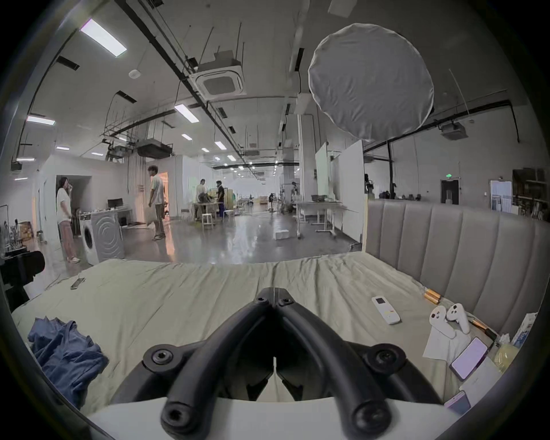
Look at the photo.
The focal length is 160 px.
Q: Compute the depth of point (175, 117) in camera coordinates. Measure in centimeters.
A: 499.6 centimeters, roughly.
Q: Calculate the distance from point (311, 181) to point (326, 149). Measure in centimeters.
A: ~216.9 centimeters
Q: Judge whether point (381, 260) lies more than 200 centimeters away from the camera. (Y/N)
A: N.
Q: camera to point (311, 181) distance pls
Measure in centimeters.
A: I'd say 570.7 centimeters.
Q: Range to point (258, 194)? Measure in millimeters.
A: Maybe 7285 millimeters.
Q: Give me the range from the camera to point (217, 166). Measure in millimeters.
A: It's about 7133 millimeters away.
